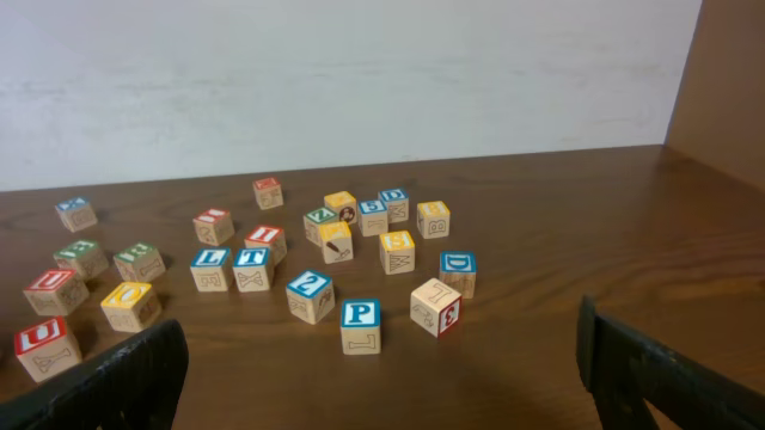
[request] If paper is unrolled rightward across the image from beyond both, which of the red-faced cube near (436, 299) or the pale wooden cube near (56, 293) vanishes under it first?
[reply] the pale wooden cube
[request] Imagine looking back at the camera from the far side of the scene. Would the red-faced cube near (436, 299) be on your left or right compared to the pale wooden cube near (56, 293)?
[reply] left
